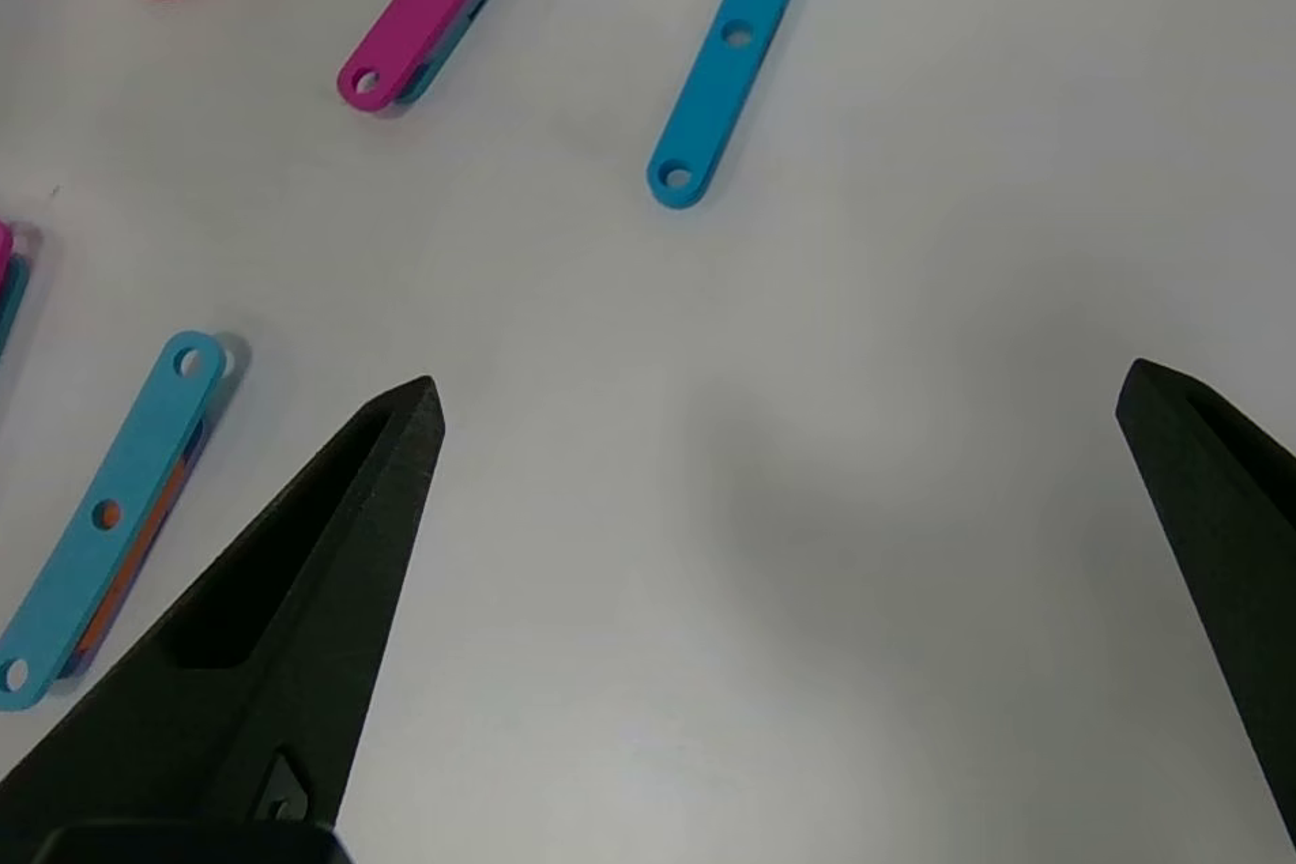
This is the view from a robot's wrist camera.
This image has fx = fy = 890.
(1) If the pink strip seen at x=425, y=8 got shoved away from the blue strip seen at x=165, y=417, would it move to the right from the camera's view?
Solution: yes
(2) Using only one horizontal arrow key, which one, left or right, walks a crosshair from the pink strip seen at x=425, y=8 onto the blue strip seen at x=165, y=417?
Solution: left
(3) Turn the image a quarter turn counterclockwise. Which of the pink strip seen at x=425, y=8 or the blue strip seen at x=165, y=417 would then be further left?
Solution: the pink strip
